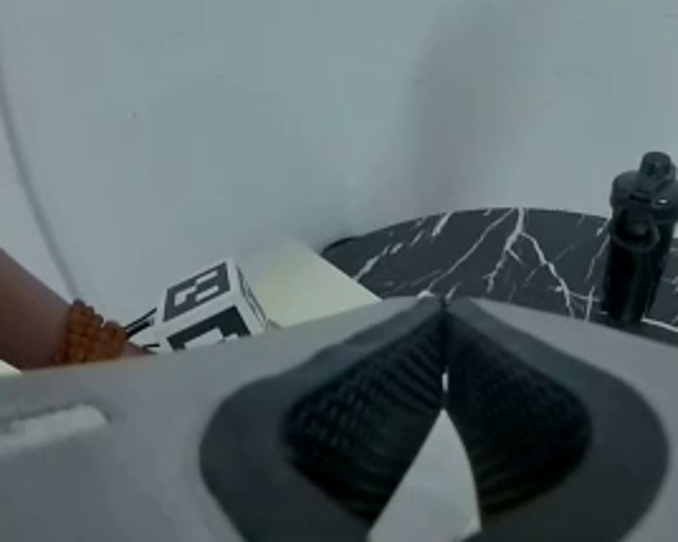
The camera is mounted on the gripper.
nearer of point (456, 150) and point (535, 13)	point (535, 13)
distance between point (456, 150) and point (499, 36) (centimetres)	34.6
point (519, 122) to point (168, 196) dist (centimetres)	97.7
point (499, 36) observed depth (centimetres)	69.1
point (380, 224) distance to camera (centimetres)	142.3
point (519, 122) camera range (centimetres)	78.5
